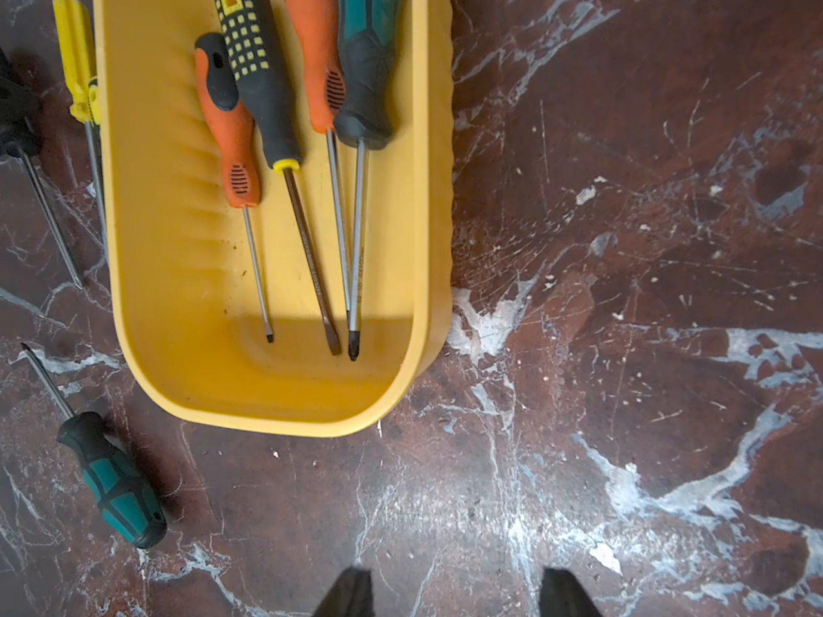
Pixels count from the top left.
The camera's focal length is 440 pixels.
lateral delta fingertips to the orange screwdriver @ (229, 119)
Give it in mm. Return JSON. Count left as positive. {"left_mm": 122}
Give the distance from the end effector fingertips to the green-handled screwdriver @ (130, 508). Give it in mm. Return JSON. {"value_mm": 283}
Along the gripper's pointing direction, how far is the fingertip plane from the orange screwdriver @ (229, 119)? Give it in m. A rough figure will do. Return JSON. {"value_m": 0.19}
